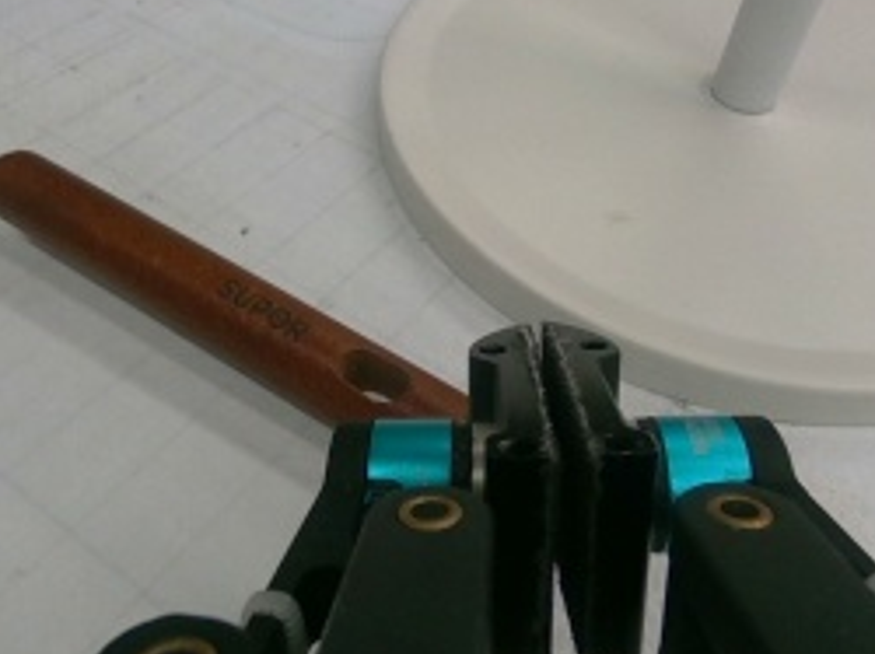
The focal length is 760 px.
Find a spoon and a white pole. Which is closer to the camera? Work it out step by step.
Spoon: at (327, 368), depth ≈ 14.5 cm
White pole: at (750, 43), depth ≈ 19.8 cm
Comparison: 14.5 < 19.8
Closer to the camera: spoon
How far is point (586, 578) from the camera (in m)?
0.082
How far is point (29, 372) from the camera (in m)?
0.156
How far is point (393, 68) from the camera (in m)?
0.207
